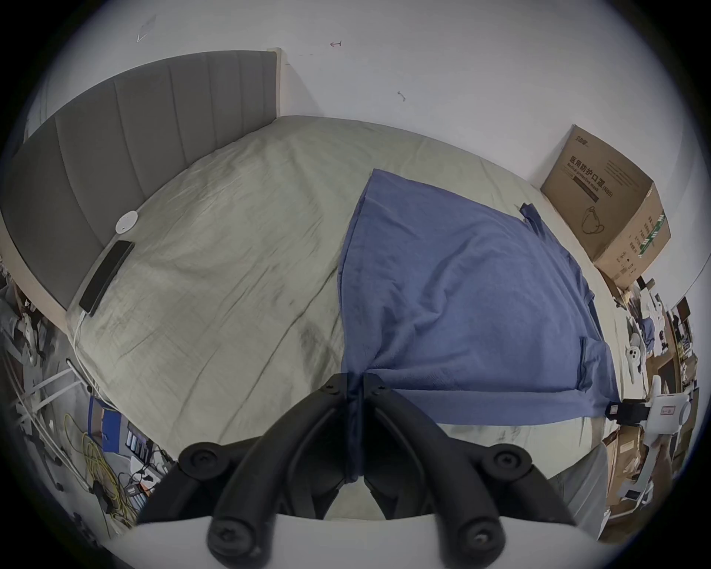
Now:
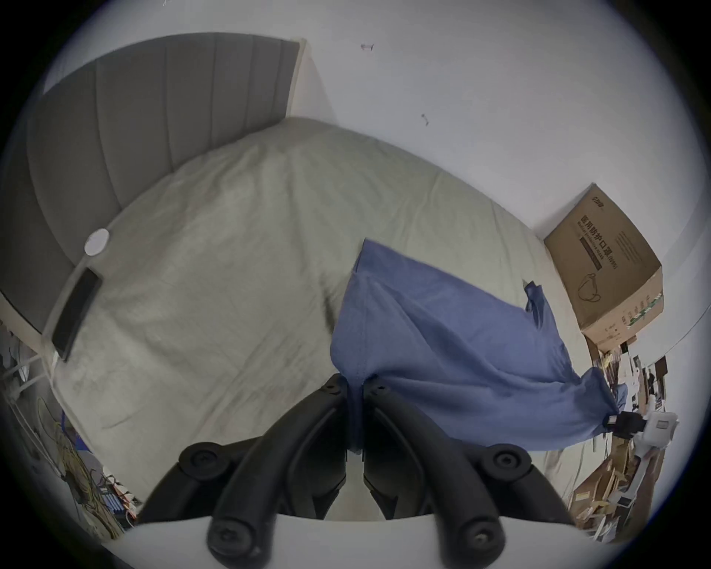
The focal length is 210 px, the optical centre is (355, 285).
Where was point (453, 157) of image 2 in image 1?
[434, 125]
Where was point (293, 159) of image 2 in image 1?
[290, 142]
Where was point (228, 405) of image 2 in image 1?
[250, 297]
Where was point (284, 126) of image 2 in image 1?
[277, 123]
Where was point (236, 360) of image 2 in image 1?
[258, 262]
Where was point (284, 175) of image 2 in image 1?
[285, 152]
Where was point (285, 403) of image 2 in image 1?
[303, 287]
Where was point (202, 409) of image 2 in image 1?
[225, 305]
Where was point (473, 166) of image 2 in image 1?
[455, 129]
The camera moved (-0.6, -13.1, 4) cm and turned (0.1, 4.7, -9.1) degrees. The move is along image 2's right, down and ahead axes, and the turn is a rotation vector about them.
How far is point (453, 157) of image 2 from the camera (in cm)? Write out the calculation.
In image 1: (434, 125)
Lens distortion: too large to triangulate
Depth ≈ 76.5 cm
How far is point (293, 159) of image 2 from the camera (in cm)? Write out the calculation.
In image 1: (290, 142)
Lens distortion: too large to triangulate
Depth ≈ 46.0 cm
